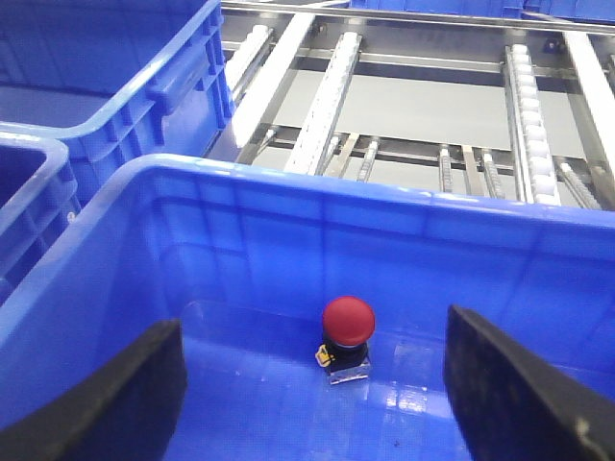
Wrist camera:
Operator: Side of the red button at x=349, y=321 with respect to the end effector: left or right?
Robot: Right.
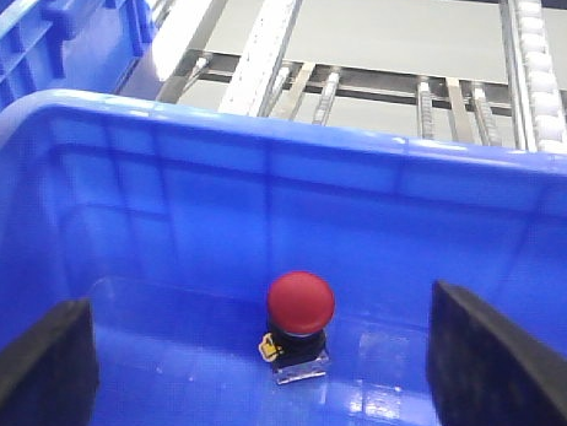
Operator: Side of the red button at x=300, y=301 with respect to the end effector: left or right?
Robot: Right.
